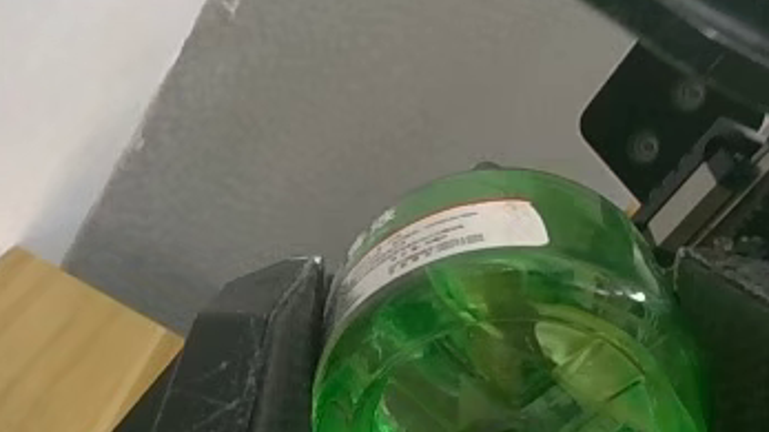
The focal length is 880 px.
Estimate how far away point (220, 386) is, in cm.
7.0
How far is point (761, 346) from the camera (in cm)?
7.8
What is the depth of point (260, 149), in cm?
66.1
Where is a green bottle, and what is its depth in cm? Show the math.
Position in the image: (510, 413)
Edges: (315, 379), (699, 379)
Size in the image = 699 - 315 = 384 px
Physical size ~ 4.0 cm
Depth = focal length * physical size / size in the image = 880 * 4.0 / 384 = 9.2 cm
